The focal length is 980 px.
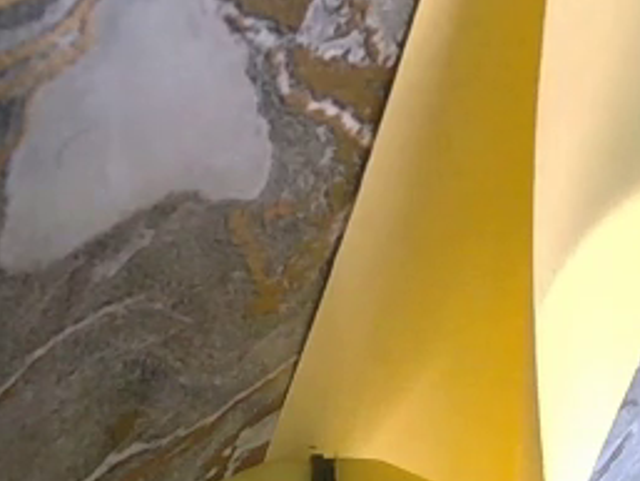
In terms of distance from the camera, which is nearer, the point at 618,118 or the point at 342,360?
the point at 342,360

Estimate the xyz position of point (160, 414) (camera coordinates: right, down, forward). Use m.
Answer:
(-0.012, 0.013, 0.075)

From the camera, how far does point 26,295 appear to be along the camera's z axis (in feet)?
0.194

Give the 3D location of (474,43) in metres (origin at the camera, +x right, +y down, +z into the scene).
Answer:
(0.013, -0.017, 0.083)

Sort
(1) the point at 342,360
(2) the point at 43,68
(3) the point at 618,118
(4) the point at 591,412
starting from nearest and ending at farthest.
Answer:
(2) the point at 43,68, (1) the point at 342,360, (3) the point at 618,118, (4) the point at 591,412

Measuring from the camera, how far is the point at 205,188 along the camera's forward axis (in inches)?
2.61

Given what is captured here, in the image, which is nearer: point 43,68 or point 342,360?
point 43,68

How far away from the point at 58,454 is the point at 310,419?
30 mm

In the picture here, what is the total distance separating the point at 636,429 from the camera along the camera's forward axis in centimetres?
19.2

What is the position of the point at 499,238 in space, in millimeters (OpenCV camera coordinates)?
(19, 0, 103)

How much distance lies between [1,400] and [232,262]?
1.9 cm

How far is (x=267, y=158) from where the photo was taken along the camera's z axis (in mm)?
70

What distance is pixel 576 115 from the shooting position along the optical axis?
0.340 ft

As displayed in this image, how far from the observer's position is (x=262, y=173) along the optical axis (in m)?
0.070

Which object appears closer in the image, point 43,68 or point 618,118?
point 43,68

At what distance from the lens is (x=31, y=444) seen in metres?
0.066

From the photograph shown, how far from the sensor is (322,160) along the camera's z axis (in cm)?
7.5

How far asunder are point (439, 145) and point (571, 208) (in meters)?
0.033

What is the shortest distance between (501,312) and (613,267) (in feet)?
0.099

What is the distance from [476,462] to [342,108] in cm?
7.0

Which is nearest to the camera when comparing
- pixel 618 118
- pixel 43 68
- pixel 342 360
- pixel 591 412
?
pixel 43 68

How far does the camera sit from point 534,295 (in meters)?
0.118
